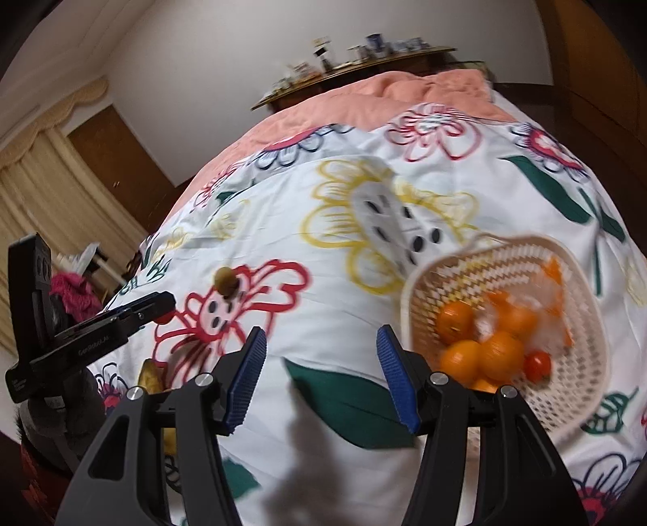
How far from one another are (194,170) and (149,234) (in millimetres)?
1190

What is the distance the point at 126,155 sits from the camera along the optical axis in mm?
2565

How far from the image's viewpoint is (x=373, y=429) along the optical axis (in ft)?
0.369

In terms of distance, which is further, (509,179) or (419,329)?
(509,179)

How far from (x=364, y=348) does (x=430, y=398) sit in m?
0.079

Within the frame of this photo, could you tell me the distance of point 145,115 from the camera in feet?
8.073

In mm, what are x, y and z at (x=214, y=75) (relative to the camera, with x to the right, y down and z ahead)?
(-1269, -2271, 2099)

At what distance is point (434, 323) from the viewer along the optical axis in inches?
8.12

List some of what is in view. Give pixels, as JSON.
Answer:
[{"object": "small tomato", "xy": [537, 365]}]

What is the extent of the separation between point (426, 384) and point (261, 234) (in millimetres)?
226

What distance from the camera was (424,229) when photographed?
0.287 meters

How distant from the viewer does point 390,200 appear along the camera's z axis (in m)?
0.293

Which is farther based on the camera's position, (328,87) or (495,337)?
(328,87)

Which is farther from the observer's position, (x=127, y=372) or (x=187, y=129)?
(x=187, y=129)

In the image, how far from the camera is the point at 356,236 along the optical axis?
0.698 ft

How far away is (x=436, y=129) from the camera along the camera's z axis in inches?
13.27

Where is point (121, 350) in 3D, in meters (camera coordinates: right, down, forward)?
(-0.242, 0.101, 0.216)

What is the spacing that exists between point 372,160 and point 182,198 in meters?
1.243
